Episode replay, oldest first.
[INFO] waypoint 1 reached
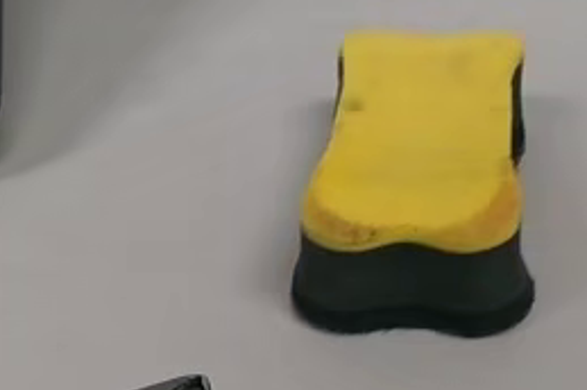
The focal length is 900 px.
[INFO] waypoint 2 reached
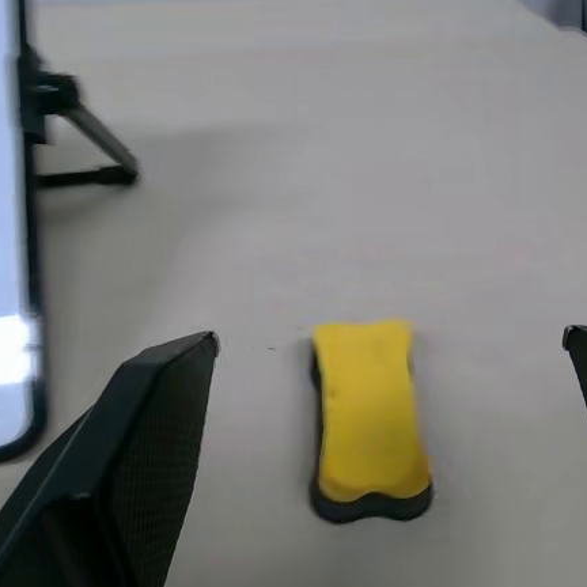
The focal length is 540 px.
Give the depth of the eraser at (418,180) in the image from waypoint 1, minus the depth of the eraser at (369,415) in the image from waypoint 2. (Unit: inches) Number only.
-2.1
